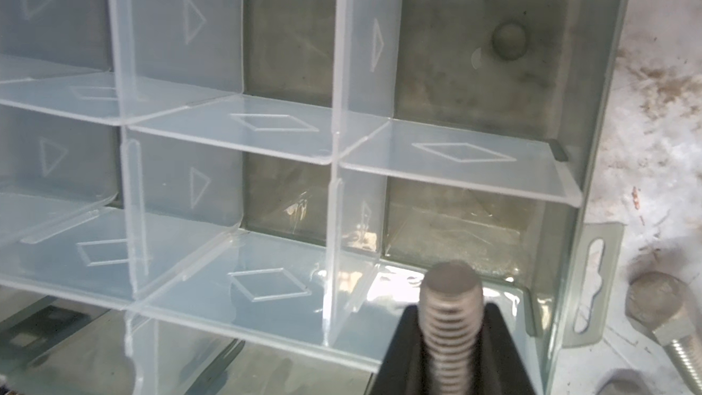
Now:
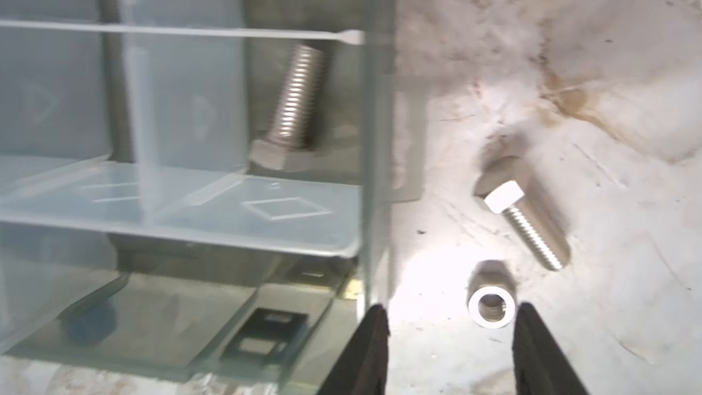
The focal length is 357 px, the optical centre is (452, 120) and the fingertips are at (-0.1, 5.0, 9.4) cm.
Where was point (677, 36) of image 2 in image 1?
out of view
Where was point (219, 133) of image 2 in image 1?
[370, 229]
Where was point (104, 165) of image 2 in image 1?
[238, 236]
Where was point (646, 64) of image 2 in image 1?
out of view
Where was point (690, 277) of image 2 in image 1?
out of view
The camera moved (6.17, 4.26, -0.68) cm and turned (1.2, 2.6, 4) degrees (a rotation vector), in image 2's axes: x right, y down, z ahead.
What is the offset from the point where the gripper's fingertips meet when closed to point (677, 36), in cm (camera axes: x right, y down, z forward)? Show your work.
Same point in image 1: out of view, so can't triangulate
Depth ≈ 15.0 cm
Right of the camera ≈ 9.5 cm
Down from the camera ≈ -3.3 cm
Offset = (right, down, depth) - fingertips = (9.5, -3.3, 15.0) - (-0.1, 5.0, 9.4) = (9.6, -8.3, 5.6) cm
Between the fingers? no
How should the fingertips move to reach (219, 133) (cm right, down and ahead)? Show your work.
Same point in image 1: (370, 229)
Lens distortion: small
Without the rotation = (370, 229) rotated by (-1.2, -2.6, -4) degrees = (360, 245)
Shift in x = 360 - 219 = 141 px
Pixels from centre = 360 - 452 = -92 px
Depth = (focal length · move right - pixels from centre · move ahead) / shift = (357 · 6.17 - (-92) · (-0.68)) / 141 = (2202.69 - 62.56) / 141 = 2140.13 / 141 = 15.2 cm
Right of the camera = (x - centre x) · depth / focal length = (219 - 452) · 15.2 / 357 = -9.9 cm
Down from the camera = (y - centre y) · depth / focal length = (133 - 120) · 15.2 / 357 = 0.6 cm
Offset = (right, down, depth) - fingertips = (-9.9, 0.6, 15.2) - (-0.1, 5.0, 9.4) = (-9.8, -4.4, 5.8) cm
Between the fingers? no
